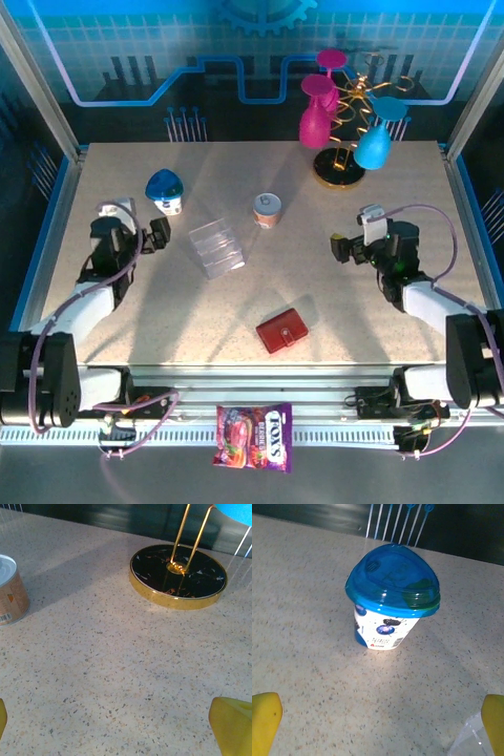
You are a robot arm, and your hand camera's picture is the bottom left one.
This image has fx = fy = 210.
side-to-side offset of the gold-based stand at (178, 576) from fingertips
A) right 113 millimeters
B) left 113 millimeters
A
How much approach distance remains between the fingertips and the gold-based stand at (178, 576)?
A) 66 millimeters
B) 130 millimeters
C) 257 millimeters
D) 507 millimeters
C
